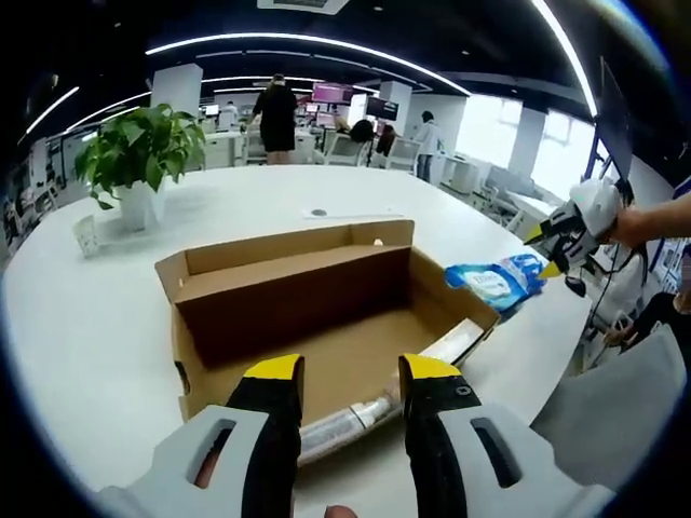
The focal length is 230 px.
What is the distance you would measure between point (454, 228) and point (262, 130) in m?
2.610

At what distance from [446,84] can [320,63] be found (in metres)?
3.231

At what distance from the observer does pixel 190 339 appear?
16.4cm

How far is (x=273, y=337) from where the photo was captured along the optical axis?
241mm

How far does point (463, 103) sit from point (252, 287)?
21.000 ft

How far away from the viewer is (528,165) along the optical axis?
3.341m

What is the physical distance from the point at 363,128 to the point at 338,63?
3.933 m

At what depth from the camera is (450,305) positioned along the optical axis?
0.262 meters

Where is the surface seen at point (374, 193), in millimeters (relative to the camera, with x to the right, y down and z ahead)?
(71, -221, 775)

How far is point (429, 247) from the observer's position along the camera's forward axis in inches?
19.73

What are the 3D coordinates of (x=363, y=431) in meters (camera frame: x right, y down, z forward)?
(0.008, 0.148, 0.152)

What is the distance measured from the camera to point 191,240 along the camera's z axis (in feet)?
1.256

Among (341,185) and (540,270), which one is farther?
(341,185)

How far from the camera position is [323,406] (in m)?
0.188

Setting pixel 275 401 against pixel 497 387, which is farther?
pixel 497 387

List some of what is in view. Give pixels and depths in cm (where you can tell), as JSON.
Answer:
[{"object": "blue packs", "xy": [497, 284], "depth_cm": 35.3}, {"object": "long white packet", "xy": [459, 343], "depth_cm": 20.2}, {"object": "small cup", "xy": [86, 232]}, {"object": "brown shoe box", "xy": [292, 297], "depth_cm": 23.0}, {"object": "white wrapped packet", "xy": [343, 421], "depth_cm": 15.5}, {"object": "potted plant", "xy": [136, 152]}]

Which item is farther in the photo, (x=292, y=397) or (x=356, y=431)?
(x=356, y=431)

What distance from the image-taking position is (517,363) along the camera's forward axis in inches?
9.79
